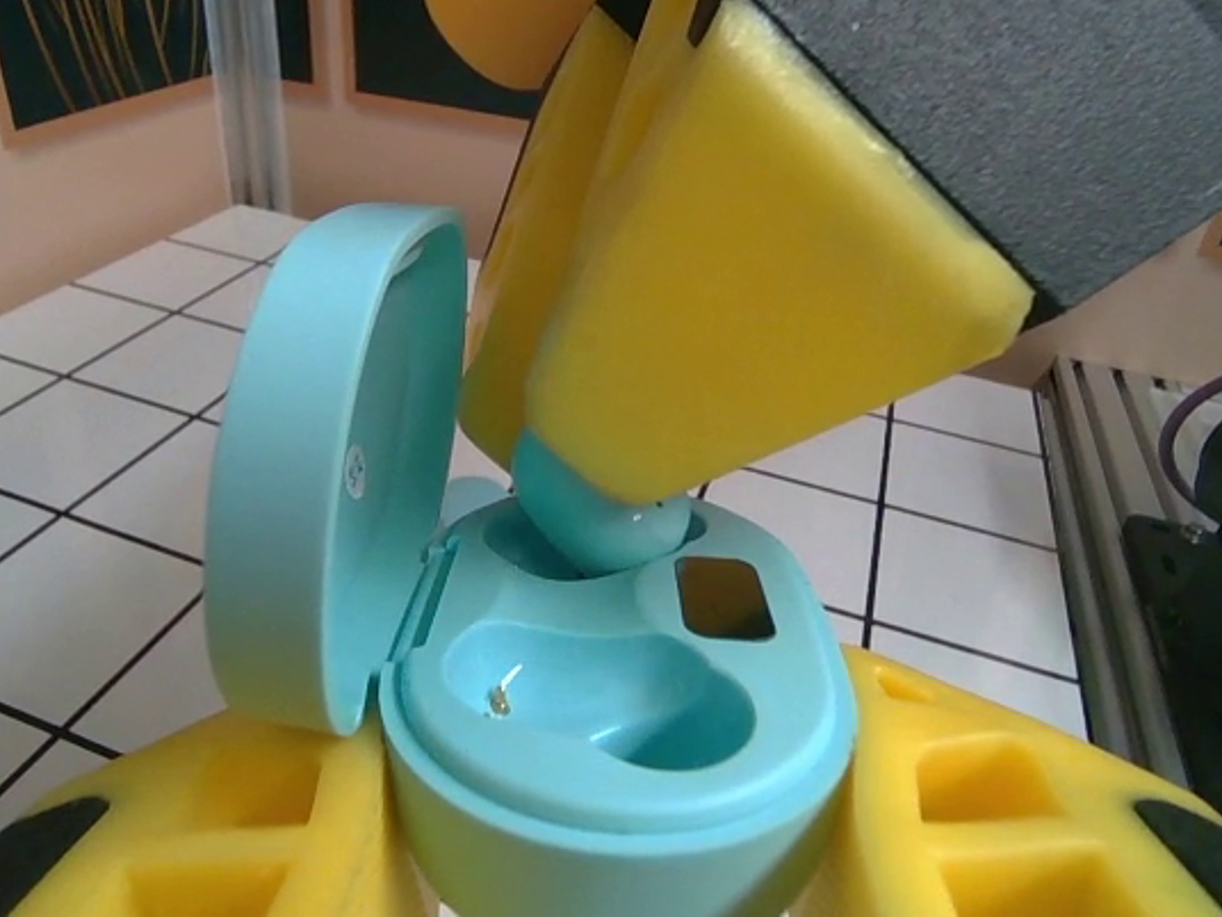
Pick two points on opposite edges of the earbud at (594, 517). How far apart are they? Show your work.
Physical size ≈ 1.7 cm
Edge pixels: (513, 485), (674, 550)
Size in pixels = √((674 - 513)² + (550 - 485)²) = 174 px
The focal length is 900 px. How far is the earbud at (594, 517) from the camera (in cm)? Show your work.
Depth = focal length × physical size / size in pixels = 900 × 1.7 / 174 = 8.8 cm
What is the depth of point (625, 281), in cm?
7.2
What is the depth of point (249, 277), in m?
0.705
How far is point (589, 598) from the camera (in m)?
0.080
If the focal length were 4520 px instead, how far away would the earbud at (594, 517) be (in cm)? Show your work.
Depth = focal length × physical size / size in pixels = 4520 × 1.7 / 174 = 44.2 cm
